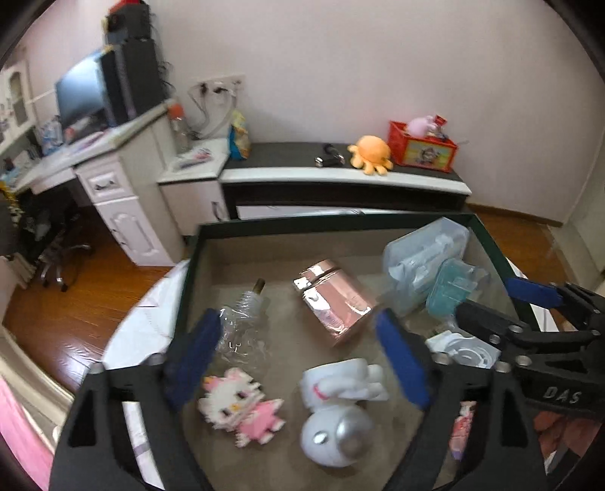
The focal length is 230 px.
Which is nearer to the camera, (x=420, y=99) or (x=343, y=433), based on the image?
(x=343, y=433)

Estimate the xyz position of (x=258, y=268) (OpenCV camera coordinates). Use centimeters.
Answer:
(-3.6, 1.8, 21.3)

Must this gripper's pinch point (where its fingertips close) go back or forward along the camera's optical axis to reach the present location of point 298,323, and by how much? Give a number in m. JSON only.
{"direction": "forward", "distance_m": 0.053}

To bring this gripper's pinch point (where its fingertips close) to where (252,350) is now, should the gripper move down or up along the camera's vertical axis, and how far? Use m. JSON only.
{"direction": "down", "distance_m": 0.042}

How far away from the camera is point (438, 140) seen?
2.977 feet

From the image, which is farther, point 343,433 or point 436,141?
point 436,141

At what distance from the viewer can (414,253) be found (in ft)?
0.519

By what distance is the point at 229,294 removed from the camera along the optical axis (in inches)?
7.93

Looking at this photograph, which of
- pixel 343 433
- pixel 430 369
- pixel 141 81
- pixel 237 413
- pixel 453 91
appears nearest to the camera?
pixel 430 369

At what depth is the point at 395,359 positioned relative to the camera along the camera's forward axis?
0.284 ft

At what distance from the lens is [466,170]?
1.174 m

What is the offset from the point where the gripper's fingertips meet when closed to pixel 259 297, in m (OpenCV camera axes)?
(-0.029, 0.004, 0.047)

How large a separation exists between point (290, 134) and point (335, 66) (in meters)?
0.435

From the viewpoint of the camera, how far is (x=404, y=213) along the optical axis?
0.631 feet

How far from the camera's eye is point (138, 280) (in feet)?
3.425

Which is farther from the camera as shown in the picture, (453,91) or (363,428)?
(453,91)

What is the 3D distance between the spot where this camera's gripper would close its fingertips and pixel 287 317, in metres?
0.061

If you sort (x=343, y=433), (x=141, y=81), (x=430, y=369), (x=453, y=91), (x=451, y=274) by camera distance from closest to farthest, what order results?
(x=430, y=369)
(x=343, y=433)
(x=451, y=274)
(x=141, y=81)
(x=453, y=91)

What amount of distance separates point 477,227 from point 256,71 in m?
1.111

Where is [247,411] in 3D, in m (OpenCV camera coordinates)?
(-0.030, 0.101, 0.117)

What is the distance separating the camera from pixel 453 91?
32.43 inches

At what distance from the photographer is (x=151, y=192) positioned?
0.848m

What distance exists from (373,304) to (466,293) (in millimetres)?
79

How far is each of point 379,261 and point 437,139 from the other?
1084 mm

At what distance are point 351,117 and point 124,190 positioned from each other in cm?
109.9

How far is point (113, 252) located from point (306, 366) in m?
1.563

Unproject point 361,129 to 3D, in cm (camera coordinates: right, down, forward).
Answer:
(33.9, -62.2, 107.1)
